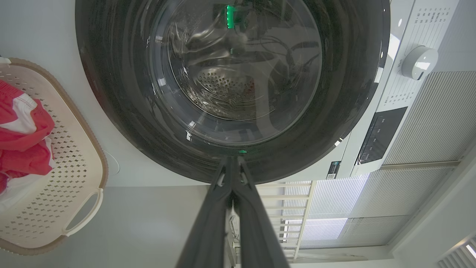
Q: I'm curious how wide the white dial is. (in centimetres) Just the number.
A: 5.1
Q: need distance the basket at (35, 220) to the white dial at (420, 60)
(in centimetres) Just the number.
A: 77.7
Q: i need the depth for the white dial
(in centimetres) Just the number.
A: 31.8
